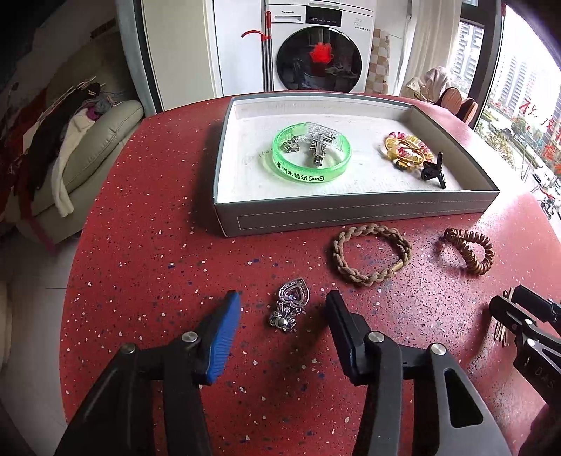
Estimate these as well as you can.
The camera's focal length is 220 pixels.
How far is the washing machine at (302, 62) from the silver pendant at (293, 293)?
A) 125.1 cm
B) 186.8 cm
A) 125.1 cm

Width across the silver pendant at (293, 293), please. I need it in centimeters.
1.5 cm

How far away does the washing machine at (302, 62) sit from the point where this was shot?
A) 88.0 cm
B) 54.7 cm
A) 88.0 cm

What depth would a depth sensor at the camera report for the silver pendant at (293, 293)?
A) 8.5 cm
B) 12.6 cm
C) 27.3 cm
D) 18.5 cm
B) 12.6 cm

